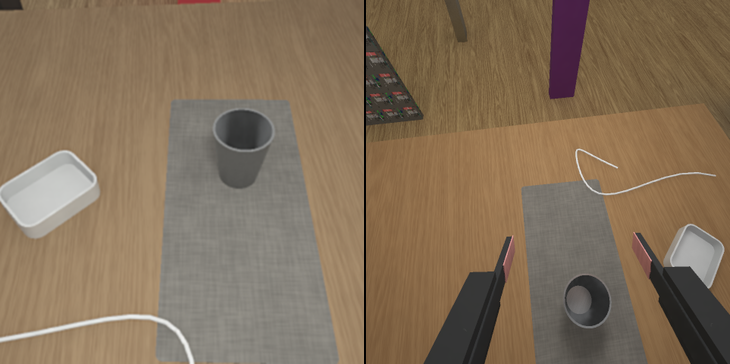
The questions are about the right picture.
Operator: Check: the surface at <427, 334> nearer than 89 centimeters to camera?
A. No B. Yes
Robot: B. Yes
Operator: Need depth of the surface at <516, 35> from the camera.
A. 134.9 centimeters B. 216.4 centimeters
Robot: B. 216.4 centimeters
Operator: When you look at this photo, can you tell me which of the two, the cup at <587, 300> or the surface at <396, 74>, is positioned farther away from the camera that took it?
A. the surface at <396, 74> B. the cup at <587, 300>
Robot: A. the surface at <396, 74>
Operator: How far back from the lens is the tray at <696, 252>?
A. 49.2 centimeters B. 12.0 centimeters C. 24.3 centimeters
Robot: A. 49.2 centimeters
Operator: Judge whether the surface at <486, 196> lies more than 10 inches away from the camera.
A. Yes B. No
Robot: A. Yes
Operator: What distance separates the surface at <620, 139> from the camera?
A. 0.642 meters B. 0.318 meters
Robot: A. 0.642 meters
